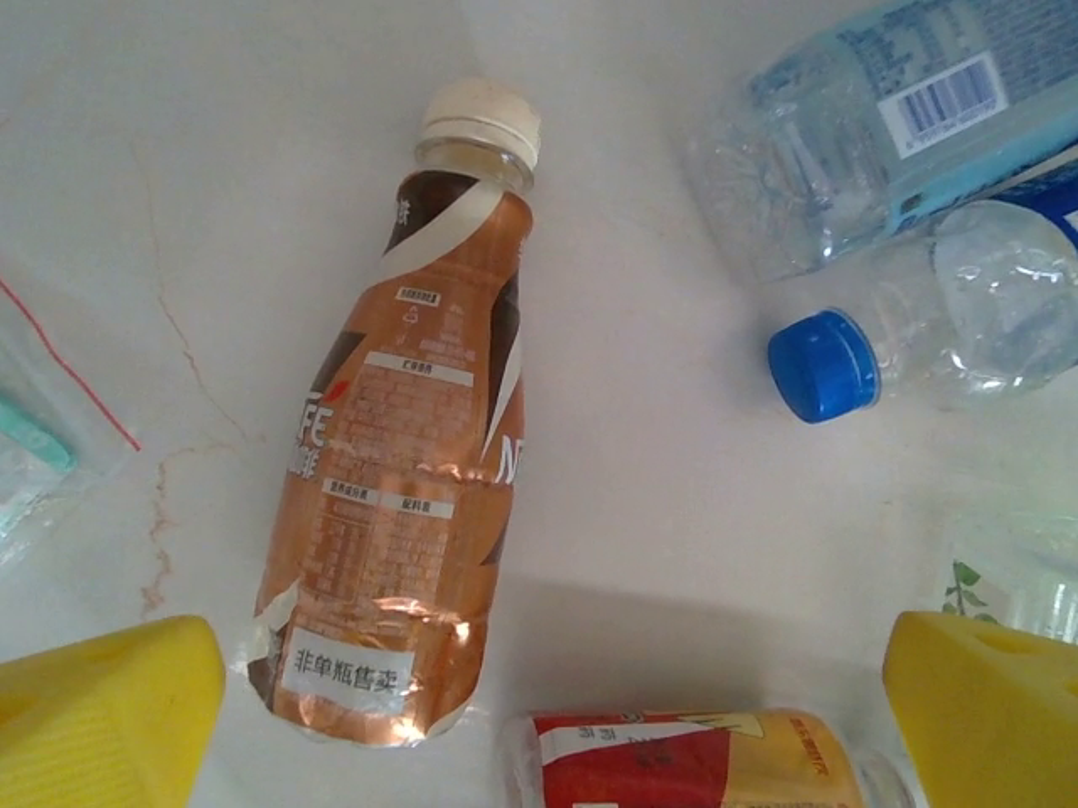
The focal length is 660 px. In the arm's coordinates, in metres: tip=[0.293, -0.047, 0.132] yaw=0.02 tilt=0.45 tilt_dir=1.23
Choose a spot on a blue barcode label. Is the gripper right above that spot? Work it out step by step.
Blue barcode label: at (893, 118)
Going straight down, the gripper lands at: (504, 543)
Error right in the picture ≈ 0.094 m
Error up in the picture ≈ 0.100 m
Picture right, in the arm's axes = (cos(yaw), sin(yaw)) = (cos(0.02), sin(0.02)) = (1.000, 0.020)
Picture up, in the arm's axes = (-sin(yaw), cos(yaw)) = (-0.020, 1.000)
Move = error right * picture right + error up * picture up = 0.094 * (1.000, 0.020) + 0.100 * (-0.020, 1.000) = (0.092, 0.102) m
Goal = tip + move = (0.293, -0.047) + (0.092, 0.102) = (0.385, 0.055) m
Length of the move = sqrt(0.092^2 + 0.102^2) = 0.137 m
Lined up (within 0.02 m)? 0.137 >= 0.02, so no
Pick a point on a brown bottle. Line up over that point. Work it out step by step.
Brown bottle: at (405, 489)
Going straight down, the gripper lands at: (504, 543)
Error right in the picture ≈ -0.023 m
Error up in the picture ≈ 0.014 m
Picture right, in the arm's axes = (cos(yaw), sin(yaw)) = (cos(0.02), sin(0.02)) = (1.000, 0.020)
Picture up, in the arm's axes = (-sin(yaw), cos(yaw)) = (-0.020, 1.000)
Move = error right * picture right + error up * picture up = -0.023 * (1.000, 0.020) + 0.014 * (-0.020, 1.000) = (-0.023, 0.014) m
Goal = tip + move = (0.293, -0.047) + (-0.023, 0.014) = (0.270, -0.033) m
Length of the move = sqrt((-0.023)^2 + 0.014^2) = 0.027 m
Lined up before moving (within 0.02 m)? 0.027 >= 0.02, so no
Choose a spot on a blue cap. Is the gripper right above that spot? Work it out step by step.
Blue cap: at (822, 367)
Going straight down, the gripper lands at: (504, 543)
Error right in the picture ≈ 0.090 m
Error up in the picture ≈ 0.040 m
Picture right, in the arm's axes = (cos(yaw), sin(yaw)) = (cos(0.02), sin(0.02)) = (1.000, 0.020)
Picture up, in the arm's axes = (-sin(yaw), cos(yaw)) = (-0.020, 1.000)
Move = error right * picture right + error up * picture up = 0.090 * (1.000, 0.020) + 0.040 * (-0.020, 1.000) = (0.089, 0.042) m
Goal = tip + move = (0.293, -0.047) + (0.089, 0.042) = (0.382, -0.005) m
Length of the move = sqrt(0.089^2 + 0.042^2) = 0.098 m
Lined up (within 0.02 m)? 0.098 >= 0.02, so no
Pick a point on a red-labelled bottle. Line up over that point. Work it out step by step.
Red-labelled bottle: at (691, 758)
Going straight down, the gripper lands at: (504, 543)
Error right in the picture ≈ 0.049 m
Error up in the picture ≈ -0.062 m
Picture right, in the arm's axes = (cos(yaw), sin(yaw)) = (cos(0.02), sin(0.02)) = (1.000, 0.020)
Picture up, in the arm's axes = (-sin(yaw), cos(yaw)) = (-0.020, 1.000)
Move = error right * picture right + error up * picture up = 0.049 * (1.000, 0.020) + (-0.062) * (-0.020, 1.000) = (0.050, -0.061) m
Goal = tip + move = (0.293, -0.047) + (0.050, -0.061) = (0.343, -0.108) m
Length of the move = sqrt(0.050^2 + (-0.061)^2) = 0.079 m
Lined up before moving (within 0.02 m)? 0.079 >= 0.02, so no
